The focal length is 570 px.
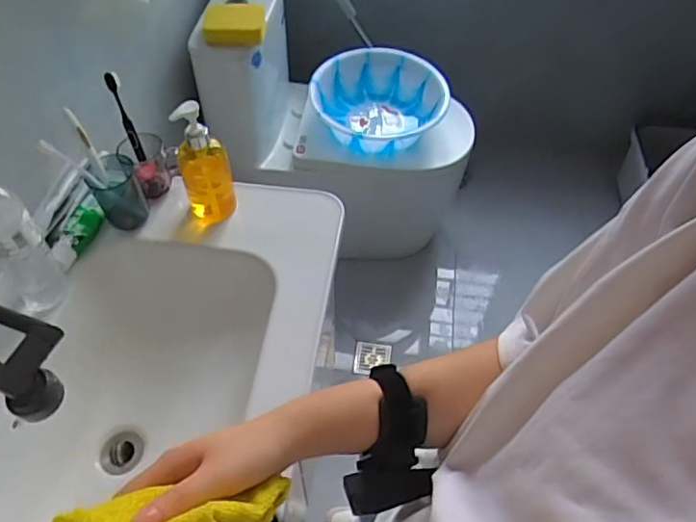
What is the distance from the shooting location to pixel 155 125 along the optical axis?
1.146 meters

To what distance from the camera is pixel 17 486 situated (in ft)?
2.239

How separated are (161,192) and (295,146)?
63.1 centimetres

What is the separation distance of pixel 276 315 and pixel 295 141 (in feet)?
2.520

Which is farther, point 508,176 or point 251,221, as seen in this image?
point 508,176

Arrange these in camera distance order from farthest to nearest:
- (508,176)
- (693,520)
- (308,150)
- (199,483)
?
(508,176), (308,150), (199,483), (693,520)

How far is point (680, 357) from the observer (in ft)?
0.792

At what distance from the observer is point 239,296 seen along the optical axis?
0.805m

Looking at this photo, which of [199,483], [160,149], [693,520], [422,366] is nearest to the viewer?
[693,520]

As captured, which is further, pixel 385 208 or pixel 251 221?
pixel 385 208

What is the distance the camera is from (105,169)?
83.9cm

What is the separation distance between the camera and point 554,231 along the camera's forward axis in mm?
2017

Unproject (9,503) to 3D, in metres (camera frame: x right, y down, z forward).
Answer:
(-0.412, 0.294, 0.672)

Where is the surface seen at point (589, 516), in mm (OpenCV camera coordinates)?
(100, 106, 244)

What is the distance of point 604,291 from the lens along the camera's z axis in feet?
0.977

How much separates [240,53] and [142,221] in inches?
21.12

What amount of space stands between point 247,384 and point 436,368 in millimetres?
459

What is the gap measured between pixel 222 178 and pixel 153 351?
27.1cm

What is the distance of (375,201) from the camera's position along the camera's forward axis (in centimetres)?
145.6

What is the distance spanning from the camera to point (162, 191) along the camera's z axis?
85.4 centimetres

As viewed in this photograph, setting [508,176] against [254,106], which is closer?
[254,106]

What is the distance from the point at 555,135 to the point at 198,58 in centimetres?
111.7

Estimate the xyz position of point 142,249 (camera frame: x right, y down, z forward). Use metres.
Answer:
(-0.300, -0.016, 0.820)
